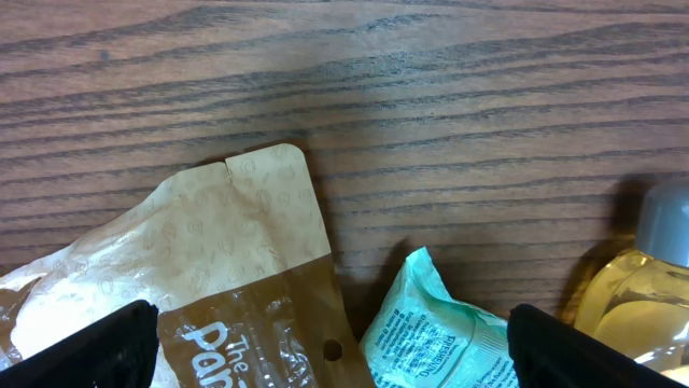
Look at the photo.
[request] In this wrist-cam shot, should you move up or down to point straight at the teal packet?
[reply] Down.
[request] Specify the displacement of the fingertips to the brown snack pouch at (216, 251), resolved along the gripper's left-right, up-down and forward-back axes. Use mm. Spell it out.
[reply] Left by forty-one millimetres, up by five millimetres and forward by twenty-five millimetres.
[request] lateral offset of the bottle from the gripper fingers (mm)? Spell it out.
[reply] Right by one hundred four millimetres.
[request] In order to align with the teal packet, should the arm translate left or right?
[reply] Right.
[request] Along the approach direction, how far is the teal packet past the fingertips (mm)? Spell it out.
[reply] Seventeen millimetres.
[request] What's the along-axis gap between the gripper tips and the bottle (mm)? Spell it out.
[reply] Twenty-three millimetres.
